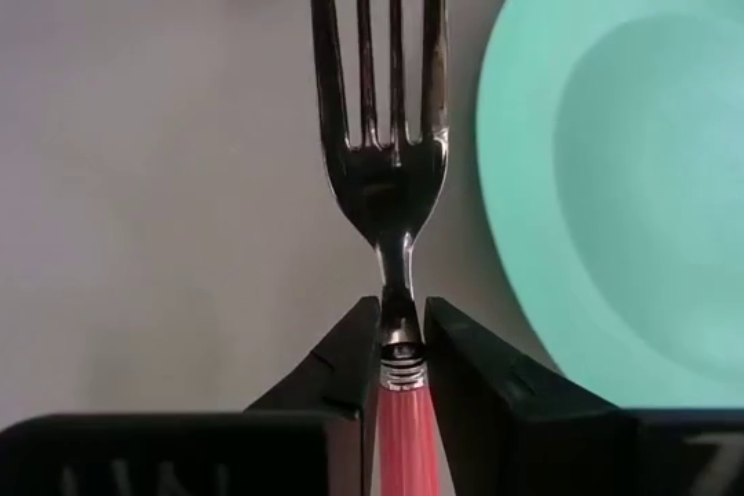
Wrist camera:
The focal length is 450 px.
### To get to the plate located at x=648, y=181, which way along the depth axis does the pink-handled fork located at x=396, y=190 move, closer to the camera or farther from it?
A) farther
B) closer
A)

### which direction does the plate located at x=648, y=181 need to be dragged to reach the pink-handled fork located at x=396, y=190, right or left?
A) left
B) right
A)

